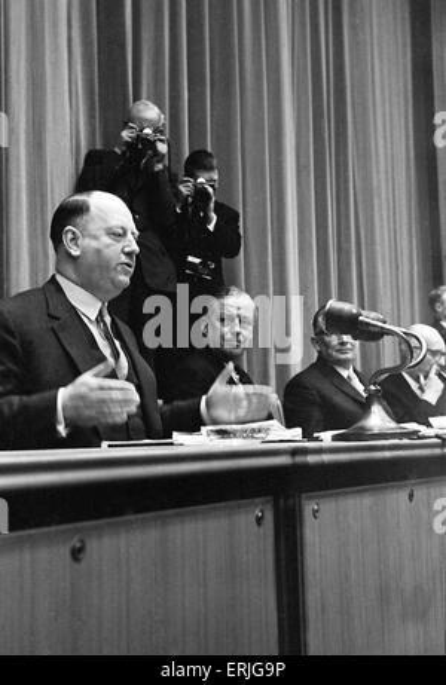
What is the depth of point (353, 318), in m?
2.398
